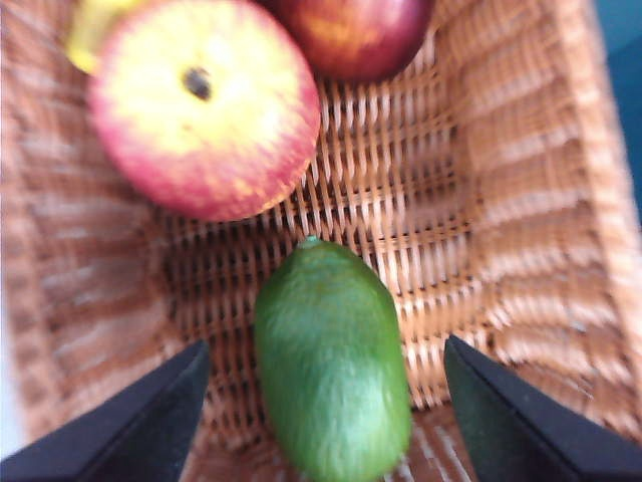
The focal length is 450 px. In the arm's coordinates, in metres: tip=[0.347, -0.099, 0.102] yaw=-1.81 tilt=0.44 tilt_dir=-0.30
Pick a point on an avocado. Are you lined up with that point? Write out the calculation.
Avocado: pixel (326, 330)
Going straight down, the gripper lands at: (330, 343)
Error right in the picture ≈ -0.001 m
Error up in the picture ≈ 0.004 m
Picture right, in the arm's axes = (cos(yaw), sin(yaw)) = (cos(-1.81), sin(-1.81)) = (-0.237, -0.972)
Picture up, in the arm's axes = (-sin(yaw), cos(yaw)) = (0.972, -0.237)
Move = error right × picture right + error up × picture up = -0.001 × (-0.237, -0.972) + 0.004 × (0.972, -0.237) = (0.004, 0.000) m
New position = tip + move = (0.347, -0.099) + (0.004, 0.000) = (0.351, -0.099) m
Length of the move = √(0.004² + 0.000²) = 0.004 m
Lined up (within 0.02 m)? 0.004 < 0.02, so yes
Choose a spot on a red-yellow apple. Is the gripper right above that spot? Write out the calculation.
Red-yellow apple: pixel (204, 97)
Going straight down, the gripper lands at: (330, 343)
Error right in the picture ≈ -0.035 m
Error up in the picture ≈ 0.071 m
Picture right, in the arm's axes = (cos(yaw), sin(yaw)) = (cos(-1.81), sin(-1.81)) = (-0.237, -0.972)
Picture up, in the arm's axes = (-sin(yaw), cos(yaw)) = (0.972, -0.237)
Move = error right × picture right + error up × picture up = -0.035 × (-0.237, -0.972) + 0.071 × (0.972, -0.237) = (0.077, 0.017) m
New position = tip + move = (0.347, -0.099) + (0.077, 0.017) = (0.424, -0.082) m
Length of the move = √(0.077² + 0.017²) = 0.079 m
Lined up (within 0.02 m)? 0.079 ≥ 0.02, so no
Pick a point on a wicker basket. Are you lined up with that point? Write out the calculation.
Wicker basket: pixel (468, 173)
Going straight down, the gripper lands at: (330, 343)
Error right in the picture ≈ 0.061 m
Error up in the picture ≈ 0.064 m
Picture right, in the arm's axes = (cos(yaw), sin(yaw)) = (cos(-1.81), sin(-1.81)) = (-0.237, -0.972)
Picture up, in the arm's axes = (-sin(yaw), cos(yaw)) = (0.972, -0.237)
Move = error right × picture right + error up × picture up = 0.061 × (-0.237, -0.972) + 0.064 × (0.972, -0.237) = (0.048, -0.074) m
New position = tip + move = (0.347, -0.099) + (0.048, -0.074) = (0.395, -0.173) m
Length of the move = √(0.048² + (-0.074)²) = 0.088 m
Lined up (within 0.02 m)? 0.088 ≥ 0.02, so no
